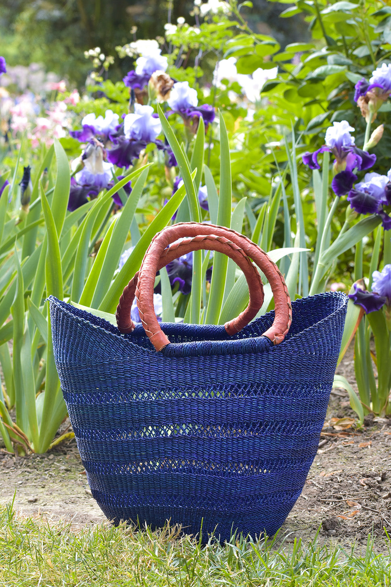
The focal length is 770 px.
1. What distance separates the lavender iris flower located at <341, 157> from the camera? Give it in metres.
approximately 1.449 meters
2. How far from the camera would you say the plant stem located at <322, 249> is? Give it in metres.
approximately 1.500 meters
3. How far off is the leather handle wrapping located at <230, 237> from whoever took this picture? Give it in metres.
approximately 1.081 meters
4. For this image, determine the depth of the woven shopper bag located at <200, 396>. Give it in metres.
approximately 1.024 meters
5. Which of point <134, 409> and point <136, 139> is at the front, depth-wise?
point <134, 409>
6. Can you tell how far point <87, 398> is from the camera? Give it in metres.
approximately 1.057 meters
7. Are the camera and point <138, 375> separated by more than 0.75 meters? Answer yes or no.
yes
